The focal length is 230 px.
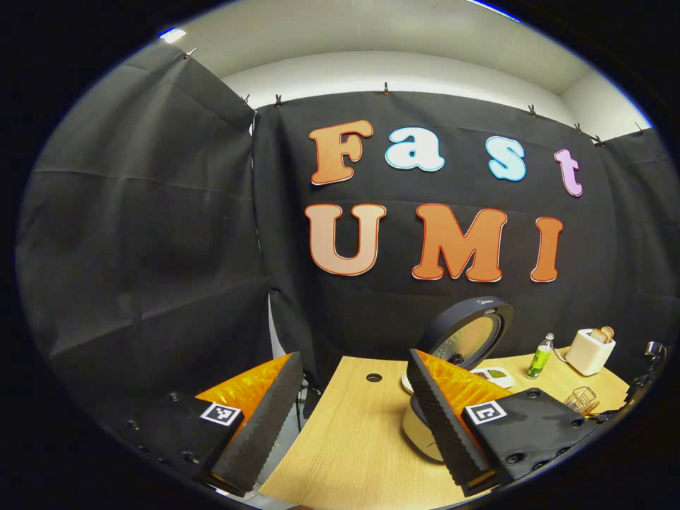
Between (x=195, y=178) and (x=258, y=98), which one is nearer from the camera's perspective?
(x=195, y=178)

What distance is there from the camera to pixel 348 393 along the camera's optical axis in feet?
1.948

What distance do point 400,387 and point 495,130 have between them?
1.212 meters

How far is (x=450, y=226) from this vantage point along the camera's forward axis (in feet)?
2.449

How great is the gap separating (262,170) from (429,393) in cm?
107.9

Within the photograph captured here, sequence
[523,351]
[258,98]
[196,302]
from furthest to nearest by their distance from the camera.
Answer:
[258,98] > [523,351] > [196,302]

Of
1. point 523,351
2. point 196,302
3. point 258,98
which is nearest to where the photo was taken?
point 196,302

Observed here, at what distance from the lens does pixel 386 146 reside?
797 mm

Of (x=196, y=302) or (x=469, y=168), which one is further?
(x=469, y=168)

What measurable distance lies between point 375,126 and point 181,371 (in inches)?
47.57

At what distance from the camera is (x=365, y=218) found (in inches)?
32.96

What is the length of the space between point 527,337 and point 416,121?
1.179m

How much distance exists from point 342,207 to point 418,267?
38.7 centimetres

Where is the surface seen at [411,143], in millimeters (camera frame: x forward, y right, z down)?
(770, 277, -507)

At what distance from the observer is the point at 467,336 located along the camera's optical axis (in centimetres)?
37.0

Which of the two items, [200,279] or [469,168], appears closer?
[200,279]

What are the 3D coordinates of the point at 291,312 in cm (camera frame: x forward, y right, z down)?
(104.2, -23.6, 31.1)

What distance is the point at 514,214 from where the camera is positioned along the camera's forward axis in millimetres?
679

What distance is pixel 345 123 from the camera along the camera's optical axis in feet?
2.725

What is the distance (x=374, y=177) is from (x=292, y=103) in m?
0.647

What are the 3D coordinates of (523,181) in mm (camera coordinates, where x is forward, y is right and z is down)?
(652, 745, -348)

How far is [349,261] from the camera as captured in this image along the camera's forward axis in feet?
2.908

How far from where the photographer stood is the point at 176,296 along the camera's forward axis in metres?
0.505
